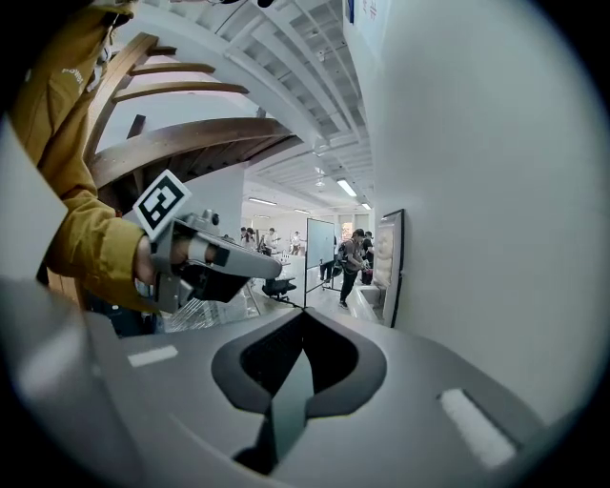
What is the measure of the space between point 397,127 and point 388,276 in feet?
0.718

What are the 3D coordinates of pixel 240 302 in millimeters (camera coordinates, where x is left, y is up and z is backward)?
(513, -480, -1016)

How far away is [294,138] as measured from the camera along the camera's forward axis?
1707 mm

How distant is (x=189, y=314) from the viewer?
2.241ft

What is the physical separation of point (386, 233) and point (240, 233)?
2.605 meters

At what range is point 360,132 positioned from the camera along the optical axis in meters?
1.340

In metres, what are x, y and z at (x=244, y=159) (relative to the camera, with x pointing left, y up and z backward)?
(1.031, 1.353, -2.104)

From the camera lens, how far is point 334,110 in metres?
1.048

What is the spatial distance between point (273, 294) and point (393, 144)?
2593 millimetres

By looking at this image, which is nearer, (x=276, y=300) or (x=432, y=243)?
(x=432, y=243)

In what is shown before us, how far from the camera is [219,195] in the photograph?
80.28 inches

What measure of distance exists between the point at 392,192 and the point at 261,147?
2.144 meters

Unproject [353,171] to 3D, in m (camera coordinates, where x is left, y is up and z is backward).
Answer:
(-0.973, 1.463, -2.766)

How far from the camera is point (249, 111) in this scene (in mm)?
2287

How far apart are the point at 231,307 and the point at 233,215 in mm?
1810

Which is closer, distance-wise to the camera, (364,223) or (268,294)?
(268,294)

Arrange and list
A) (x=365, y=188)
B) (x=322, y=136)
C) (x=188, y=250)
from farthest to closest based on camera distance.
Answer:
(x=365, y=188), (x=322, y=136), (x=188, y=250)

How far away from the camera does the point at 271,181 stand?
3201mm

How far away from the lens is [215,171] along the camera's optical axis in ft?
6.221

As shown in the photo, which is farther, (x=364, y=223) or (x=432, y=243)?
(x=364, y=223)

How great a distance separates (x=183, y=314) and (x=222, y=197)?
1.934 m

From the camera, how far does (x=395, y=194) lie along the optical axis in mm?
199

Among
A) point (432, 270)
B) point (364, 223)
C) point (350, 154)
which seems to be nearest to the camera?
point (432, 270)
